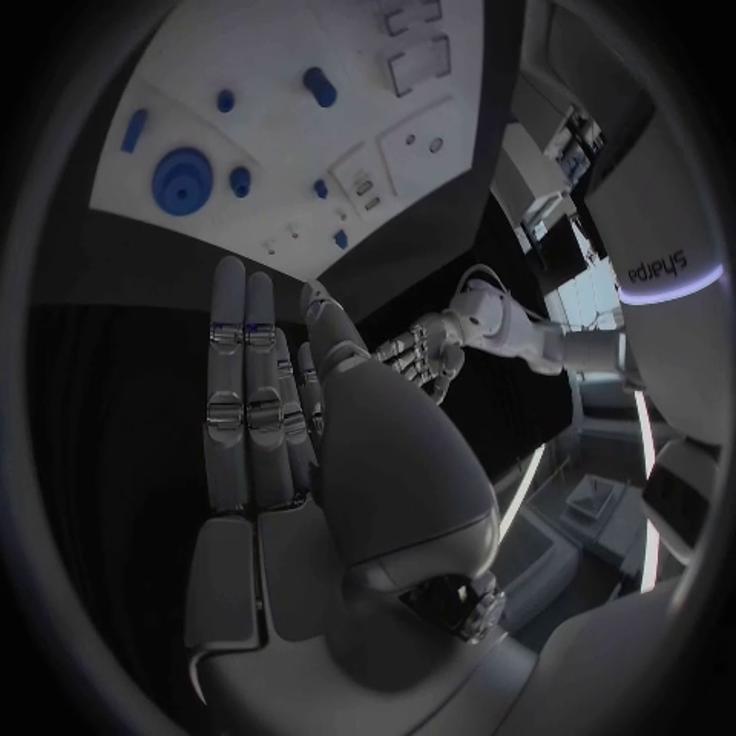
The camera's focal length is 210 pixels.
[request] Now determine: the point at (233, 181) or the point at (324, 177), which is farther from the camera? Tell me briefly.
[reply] The more distant is the point at (324, 177).
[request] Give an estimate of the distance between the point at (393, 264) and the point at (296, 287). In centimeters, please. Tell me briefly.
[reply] The distance is about 26.4 cm.
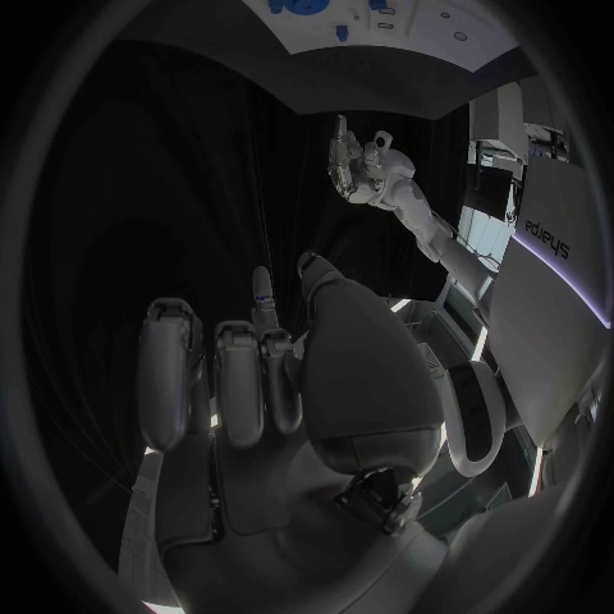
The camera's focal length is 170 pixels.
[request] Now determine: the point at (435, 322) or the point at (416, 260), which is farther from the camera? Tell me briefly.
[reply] The more distant is the point at (435, 322).
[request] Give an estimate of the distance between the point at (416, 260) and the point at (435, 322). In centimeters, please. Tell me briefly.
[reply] The distance is about 247.5 cm.
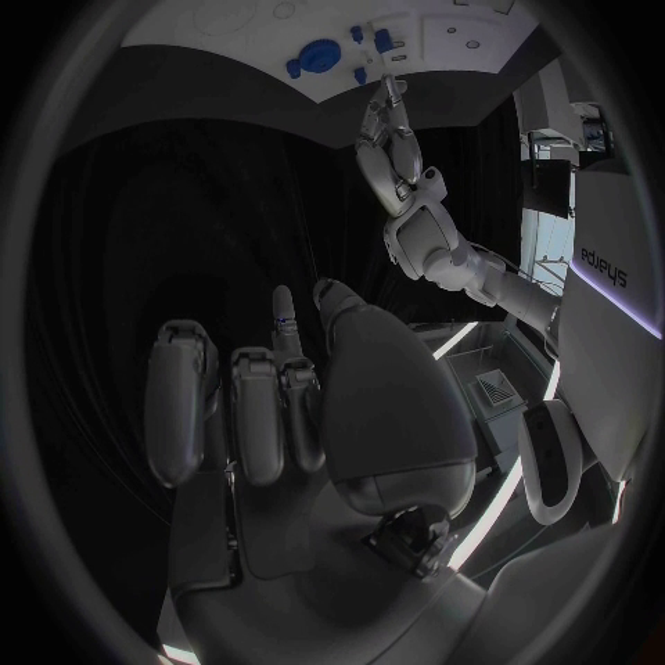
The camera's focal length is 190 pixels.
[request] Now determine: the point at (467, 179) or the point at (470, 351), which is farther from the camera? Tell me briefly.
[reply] The more distant is the point at (470, 351).
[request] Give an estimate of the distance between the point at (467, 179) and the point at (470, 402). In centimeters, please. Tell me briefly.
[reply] The distance is about 235.9 cm.
